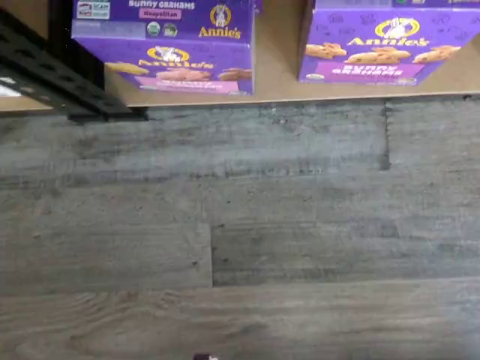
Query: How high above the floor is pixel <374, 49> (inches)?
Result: about 7.6in
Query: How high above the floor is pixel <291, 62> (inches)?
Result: about 2.9in
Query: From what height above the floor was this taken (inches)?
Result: about 23.8in
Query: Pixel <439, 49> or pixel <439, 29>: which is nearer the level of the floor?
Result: pixel <439, 49>
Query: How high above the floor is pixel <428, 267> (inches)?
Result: about 0.0in
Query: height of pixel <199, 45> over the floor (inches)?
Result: about 10.4in
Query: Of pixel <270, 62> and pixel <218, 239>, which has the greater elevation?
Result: pixel <270, 62>
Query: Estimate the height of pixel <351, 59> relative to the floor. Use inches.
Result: about 6.6in
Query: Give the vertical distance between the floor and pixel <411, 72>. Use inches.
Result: about 5.1in
